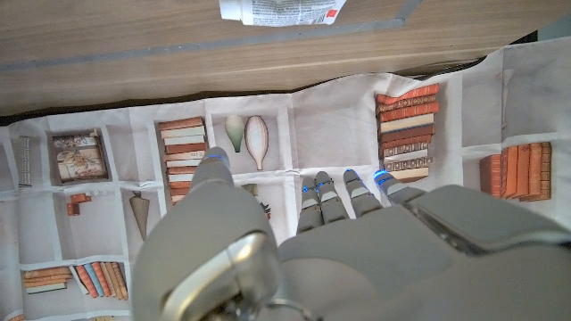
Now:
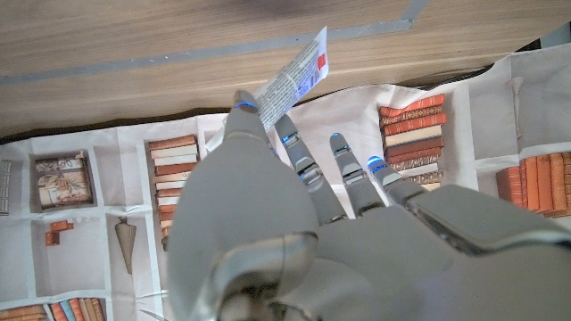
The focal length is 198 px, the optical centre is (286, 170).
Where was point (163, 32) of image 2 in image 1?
[179, 27]
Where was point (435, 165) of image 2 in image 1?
[425, 151]
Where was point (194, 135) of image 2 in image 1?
[202, 118]
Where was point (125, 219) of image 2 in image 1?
[139, 193]
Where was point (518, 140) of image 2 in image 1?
[503, 130]
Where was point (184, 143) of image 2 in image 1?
[192, 124]
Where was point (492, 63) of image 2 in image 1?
[484, 56]
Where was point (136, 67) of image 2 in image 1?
[152, 55]
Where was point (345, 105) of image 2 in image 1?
[344, 92]
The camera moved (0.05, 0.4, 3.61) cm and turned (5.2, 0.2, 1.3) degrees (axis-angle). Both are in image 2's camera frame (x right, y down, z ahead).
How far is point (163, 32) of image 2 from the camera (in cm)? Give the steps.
Same point in image 1: (179, 27)
Lens distortion: small, but non-square pixels can throw off triangulation
Depth by eye ≈ 20.9 cm
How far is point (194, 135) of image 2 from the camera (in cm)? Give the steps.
Same point in image 1: (202, 118)
Lens distortion: small
Corrected for the turn = (202, 118) rotated by (-5.2, -0.2, -1.3) degrees = (202, 139)
Disparity in x = 202 − 194 = 8 px, too small to triangulate
Depth by eye ≈ 45.6 cm
